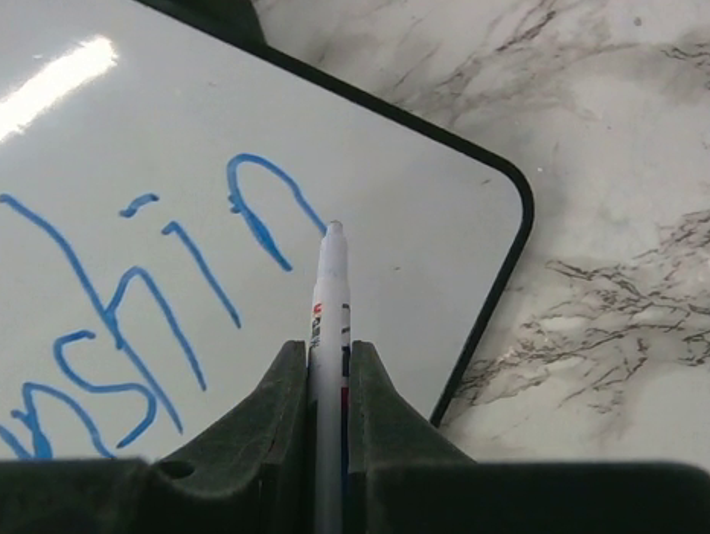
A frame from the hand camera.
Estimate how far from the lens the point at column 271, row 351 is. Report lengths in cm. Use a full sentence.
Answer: The camera's distance to the point at column 271, row 351 comes out to 24.9 cm.
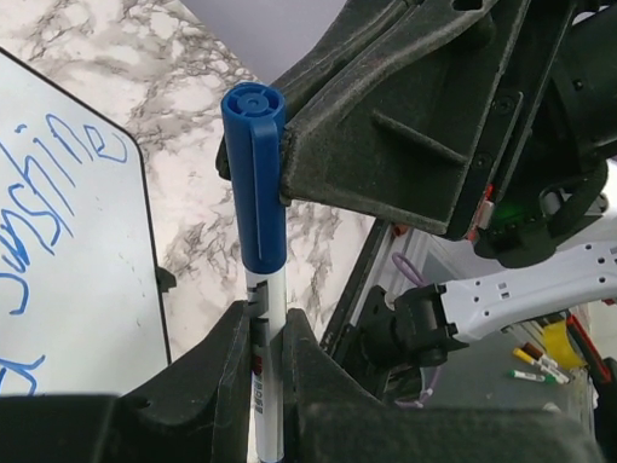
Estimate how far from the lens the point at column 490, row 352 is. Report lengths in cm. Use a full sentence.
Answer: The camera's distance to the point at column 490, row 352 comes out to 81.7 cm.
